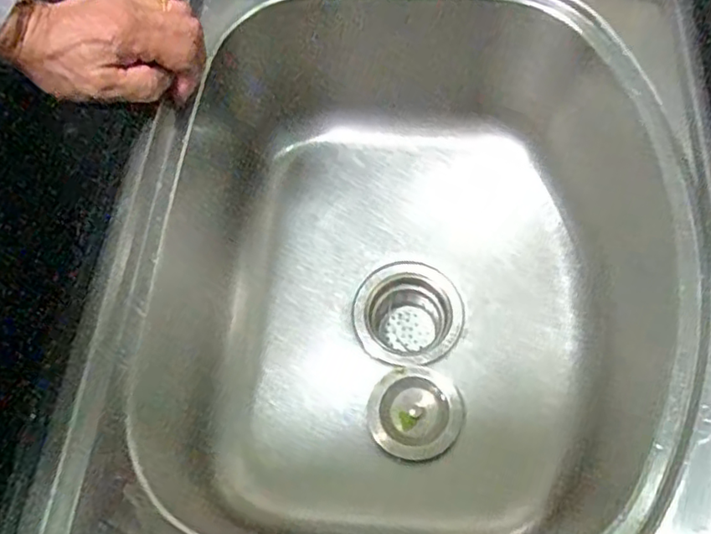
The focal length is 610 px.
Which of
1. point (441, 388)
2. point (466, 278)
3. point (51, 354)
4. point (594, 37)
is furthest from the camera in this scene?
point (466, 278)

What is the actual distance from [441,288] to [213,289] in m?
0.23

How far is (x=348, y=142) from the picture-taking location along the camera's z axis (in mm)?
668

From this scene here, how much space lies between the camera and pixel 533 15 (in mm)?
523

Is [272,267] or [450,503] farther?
[272,267]

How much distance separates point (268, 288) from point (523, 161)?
0.29 metres

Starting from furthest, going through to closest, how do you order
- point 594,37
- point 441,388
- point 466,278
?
point 466,278
point 441,388
point 594,37

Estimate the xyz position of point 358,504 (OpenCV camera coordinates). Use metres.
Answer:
(0.004, 0.200, 0.518)

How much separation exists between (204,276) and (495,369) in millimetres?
299

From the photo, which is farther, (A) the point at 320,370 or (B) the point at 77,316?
(A) the point at 320,370

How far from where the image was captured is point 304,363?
591mm

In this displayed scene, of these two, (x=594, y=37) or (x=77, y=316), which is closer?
(x=77, y=316)

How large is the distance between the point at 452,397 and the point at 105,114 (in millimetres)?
367

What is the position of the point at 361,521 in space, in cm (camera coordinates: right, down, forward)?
(0.6, 21.1, 51.0)

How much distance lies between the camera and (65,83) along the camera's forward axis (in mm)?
434

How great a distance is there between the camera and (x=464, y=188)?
647 millimetres

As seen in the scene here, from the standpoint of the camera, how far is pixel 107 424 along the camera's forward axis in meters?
0.40

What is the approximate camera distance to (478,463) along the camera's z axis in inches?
20.98

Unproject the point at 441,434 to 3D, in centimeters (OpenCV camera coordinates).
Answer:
(7.8, 15.0, 54.5)

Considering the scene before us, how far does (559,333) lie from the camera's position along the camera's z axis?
1.953 ft

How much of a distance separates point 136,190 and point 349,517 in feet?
1.02

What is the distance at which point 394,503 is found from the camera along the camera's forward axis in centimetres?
51.7

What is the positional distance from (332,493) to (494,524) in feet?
0.45
